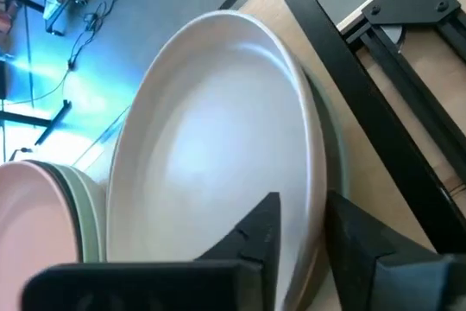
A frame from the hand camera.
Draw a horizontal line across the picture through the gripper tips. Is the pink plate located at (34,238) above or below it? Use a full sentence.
The pink plate located at (34,238) appears below the gripper tips in the picture.
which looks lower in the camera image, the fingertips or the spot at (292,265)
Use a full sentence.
The spot at (292,265) is lower in the camera image.
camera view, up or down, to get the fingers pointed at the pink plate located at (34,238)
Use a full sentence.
In image space, the end effector points at the pink plate located at (34,238) after moving down.
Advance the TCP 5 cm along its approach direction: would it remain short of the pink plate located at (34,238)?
Yes.
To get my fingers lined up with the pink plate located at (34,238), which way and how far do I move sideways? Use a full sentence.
The arm's lateral step to align the jaws with the pink plate located at (34,238) is 22.4 cm left.
